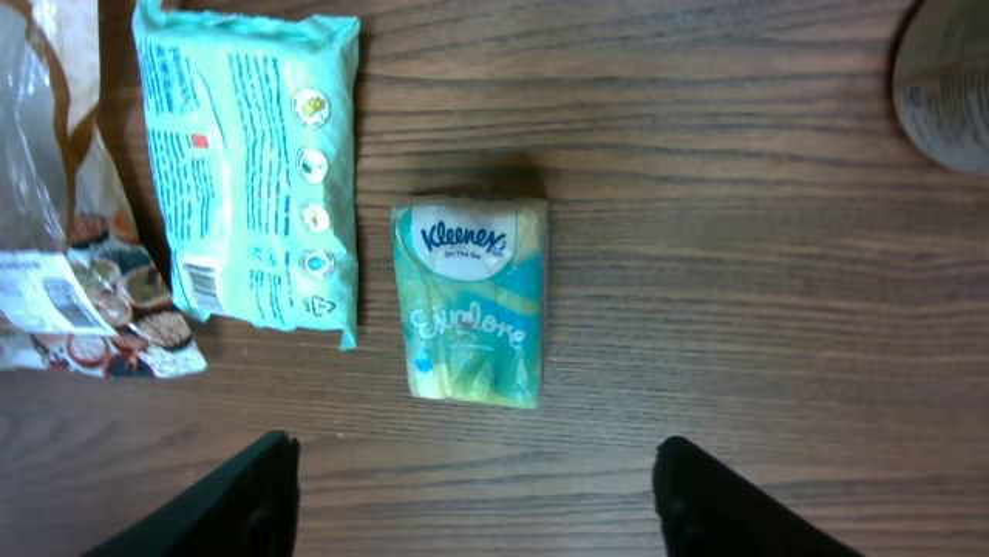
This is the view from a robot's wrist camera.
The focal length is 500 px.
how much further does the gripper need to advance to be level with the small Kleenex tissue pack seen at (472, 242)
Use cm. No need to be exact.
roughly 8 cm
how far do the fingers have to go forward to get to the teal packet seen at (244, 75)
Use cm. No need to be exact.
roughly 10 cm
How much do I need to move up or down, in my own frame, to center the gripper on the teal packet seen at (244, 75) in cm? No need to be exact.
up 6 cm
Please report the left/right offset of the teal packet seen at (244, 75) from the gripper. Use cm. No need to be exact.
left 8 cm
